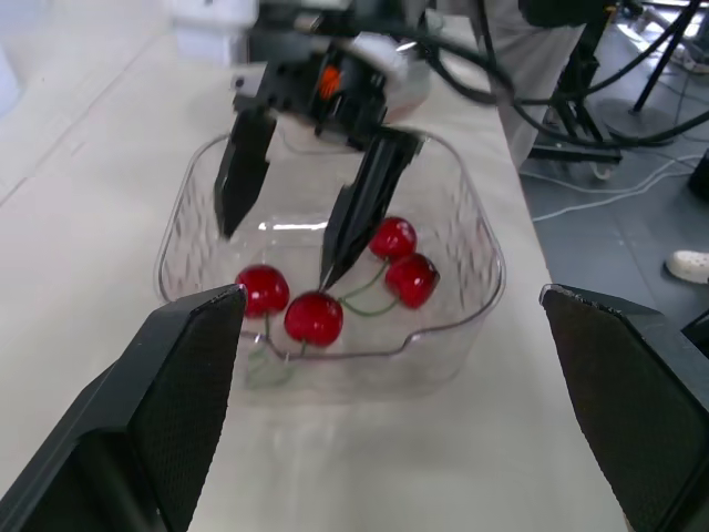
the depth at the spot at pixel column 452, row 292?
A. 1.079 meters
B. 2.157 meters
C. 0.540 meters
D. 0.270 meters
D.
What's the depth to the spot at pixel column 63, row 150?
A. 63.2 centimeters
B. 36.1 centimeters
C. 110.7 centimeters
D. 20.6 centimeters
B.
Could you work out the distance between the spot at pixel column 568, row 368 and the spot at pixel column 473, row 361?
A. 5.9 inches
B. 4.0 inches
A.
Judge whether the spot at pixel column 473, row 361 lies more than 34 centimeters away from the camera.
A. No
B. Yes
A.
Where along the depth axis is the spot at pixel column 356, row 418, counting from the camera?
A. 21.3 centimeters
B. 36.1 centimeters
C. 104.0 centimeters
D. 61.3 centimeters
A.
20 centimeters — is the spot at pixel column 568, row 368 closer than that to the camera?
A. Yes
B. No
A.
